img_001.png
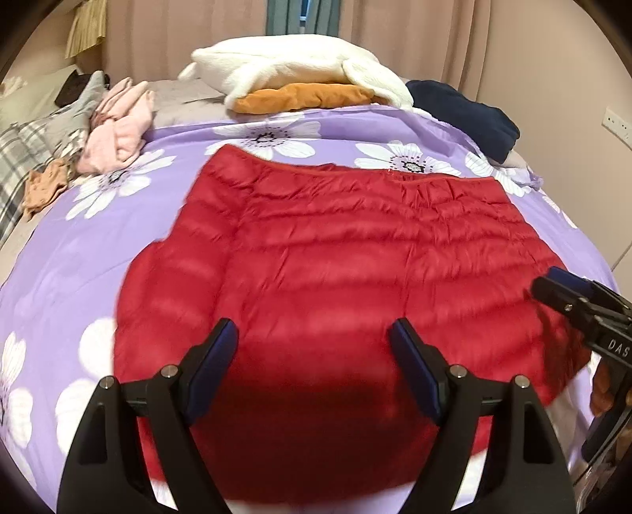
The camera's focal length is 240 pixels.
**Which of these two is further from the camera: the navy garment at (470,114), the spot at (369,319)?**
The navy garment at (470,114).

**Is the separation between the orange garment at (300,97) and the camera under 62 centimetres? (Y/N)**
Y.

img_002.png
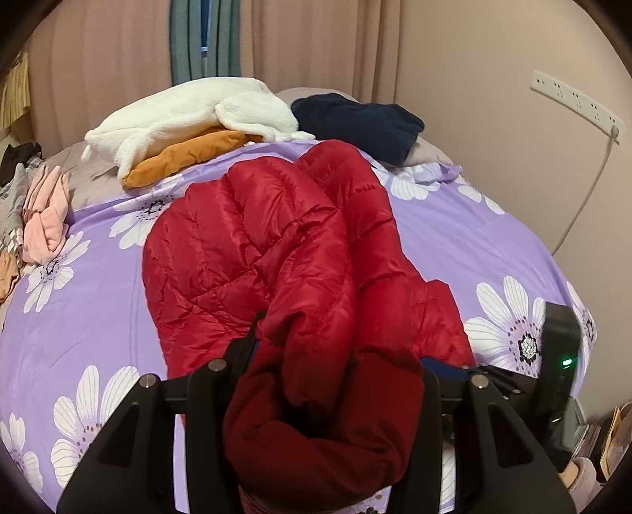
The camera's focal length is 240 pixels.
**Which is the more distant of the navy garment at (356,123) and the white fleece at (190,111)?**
The navy garment.

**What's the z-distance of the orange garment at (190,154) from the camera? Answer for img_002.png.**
49.6 centimetres.

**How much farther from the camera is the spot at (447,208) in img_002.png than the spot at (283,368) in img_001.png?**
41.3 centimetres.

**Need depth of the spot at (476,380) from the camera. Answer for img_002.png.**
6.3 centimetres.

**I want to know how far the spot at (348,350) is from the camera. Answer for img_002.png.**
7.5 centimetres.

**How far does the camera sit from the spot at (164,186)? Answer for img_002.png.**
49.5 centimetres.

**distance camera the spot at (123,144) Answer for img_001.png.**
40.5 centimetres.

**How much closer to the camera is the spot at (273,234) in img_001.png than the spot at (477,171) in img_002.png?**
85.8 centimetres.

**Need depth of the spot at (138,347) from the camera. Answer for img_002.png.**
26.1 centimetres.

